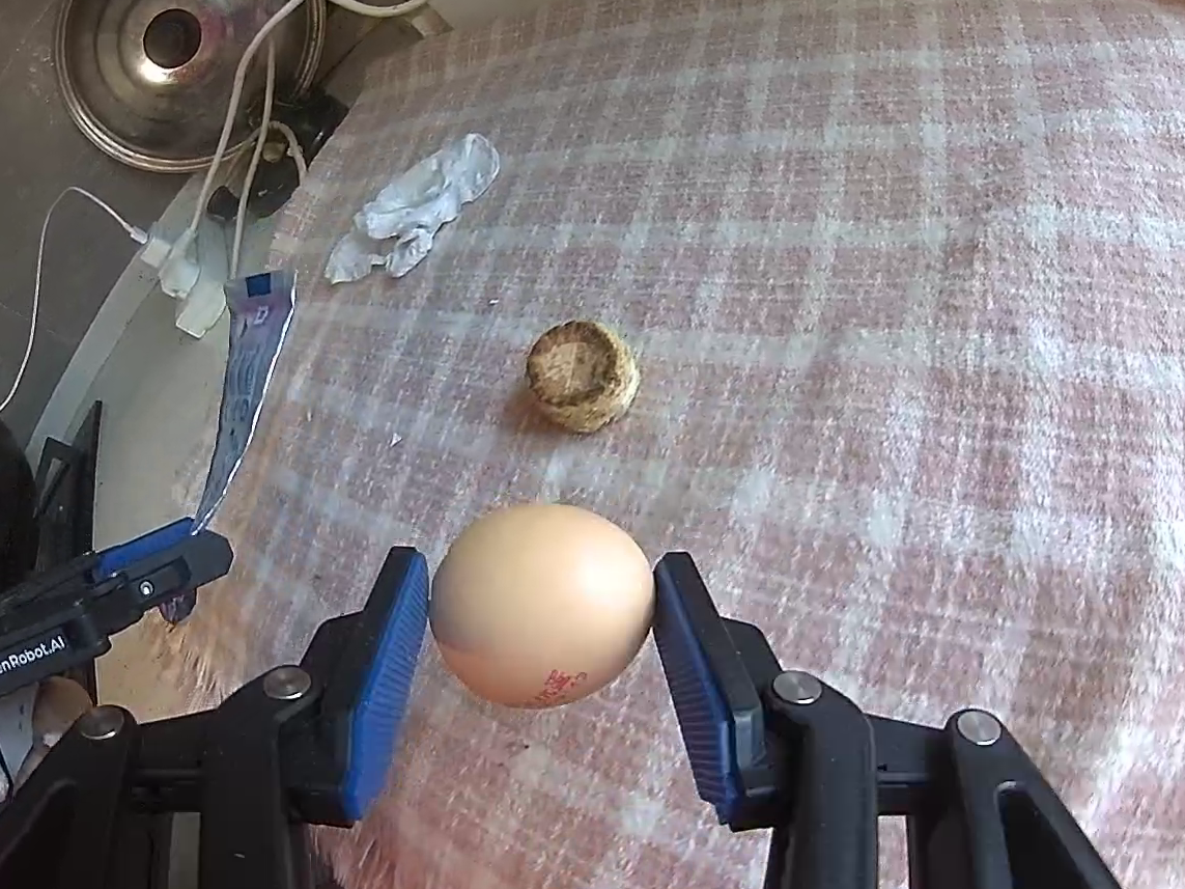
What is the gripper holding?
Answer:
A brown egg
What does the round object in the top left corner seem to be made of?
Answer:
It seems to be made of shiny metal.
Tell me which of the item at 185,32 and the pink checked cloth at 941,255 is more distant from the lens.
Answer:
the item at 185,32
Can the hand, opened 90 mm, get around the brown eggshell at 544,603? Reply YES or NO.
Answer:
YES
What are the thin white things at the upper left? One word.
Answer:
Cables
